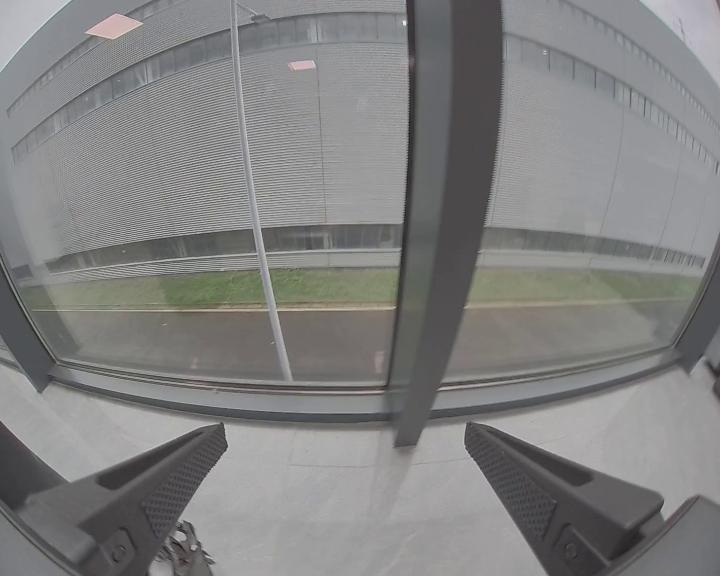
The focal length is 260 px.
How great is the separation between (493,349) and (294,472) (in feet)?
2.022

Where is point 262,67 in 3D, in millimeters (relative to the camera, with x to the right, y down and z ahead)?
(-152, -366, 326)

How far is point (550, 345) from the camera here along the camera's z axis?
675 mm

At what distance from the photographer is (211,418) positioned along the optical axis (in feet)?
2.090

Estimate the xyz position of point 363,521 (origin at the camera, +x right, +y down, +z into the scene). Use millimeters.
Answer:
(16, 503, 430)

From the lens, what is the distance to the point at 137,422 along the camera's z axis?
564 mm

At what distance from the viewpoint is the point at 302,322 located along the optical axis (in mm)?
583

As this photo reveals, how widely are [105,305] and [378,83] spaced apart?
0.877m

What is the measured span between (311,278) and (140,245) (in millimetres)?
413

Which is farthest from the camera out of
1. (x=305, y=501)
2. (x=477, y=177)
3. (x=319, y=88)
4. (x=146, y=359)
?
(x=146, y=359)

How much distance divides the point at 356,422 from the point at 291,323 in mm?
327

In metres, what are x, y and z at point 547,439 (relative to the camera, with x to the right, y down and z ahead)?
(0.540, 0.417, 0.567)

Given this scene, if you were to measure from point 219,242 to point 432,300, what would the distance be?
1.389ft

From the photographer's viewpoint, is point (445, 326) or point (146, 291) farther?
point (146, 291)

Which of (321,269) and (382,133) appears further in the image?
(321,269)

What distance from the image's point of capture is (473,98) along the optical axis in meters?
0.230

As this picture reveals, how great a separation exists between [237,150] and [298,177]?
122mm

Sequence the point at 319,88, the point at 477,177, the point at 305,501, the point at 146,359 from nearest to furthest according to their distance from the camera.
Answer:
the point at 477,177 → the point at 319,88 → the point at 305,501 → the point at 146,359

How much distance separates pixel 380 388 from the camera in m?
0.690

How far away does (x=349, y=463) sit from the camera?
1.804ft

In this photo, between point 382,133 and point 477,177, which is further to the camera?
point 382,133

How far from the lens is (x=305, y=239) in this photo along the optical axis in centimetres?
48.7

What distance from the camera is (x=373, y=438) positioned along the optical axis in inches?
24.07
